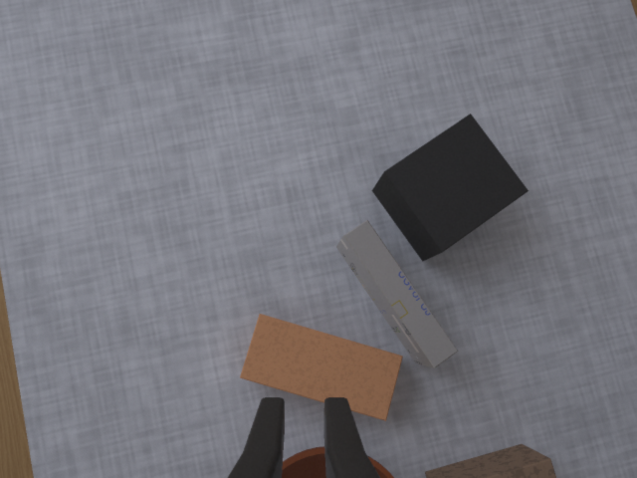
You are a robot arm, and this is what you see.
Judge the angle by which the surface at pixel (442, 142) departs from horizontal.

0 degrees

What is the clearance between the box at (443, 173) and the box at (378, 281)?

0.029 m

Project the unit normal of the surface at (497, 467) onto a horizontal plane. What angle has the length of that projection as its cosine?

0 degrees

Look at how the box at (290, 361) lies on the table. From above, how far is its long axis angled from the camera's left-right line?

16 degrees

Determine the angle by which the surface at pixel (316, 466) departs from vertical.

50 degrees

